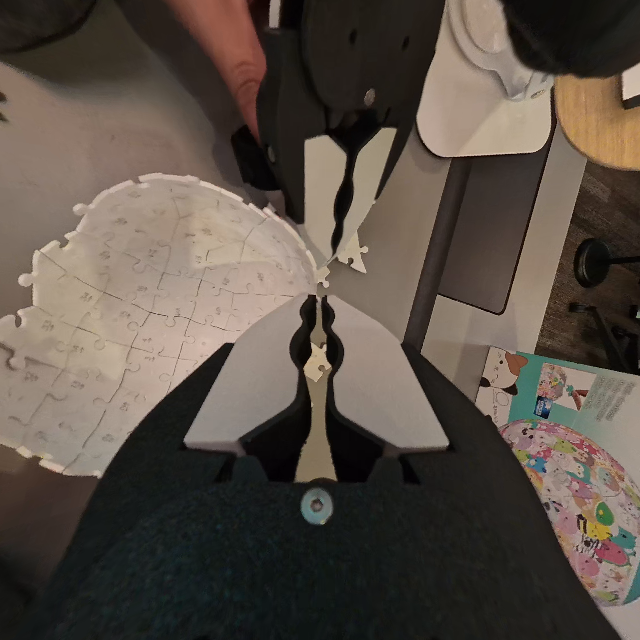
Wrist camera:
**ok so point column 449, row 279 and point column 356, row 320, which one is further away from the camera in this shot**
Point column 449, row 279.

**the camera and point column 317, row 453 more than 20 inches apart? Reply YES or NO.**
NO.

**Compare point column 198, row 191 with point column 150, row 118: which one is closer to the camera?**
Point column 198, row 191.

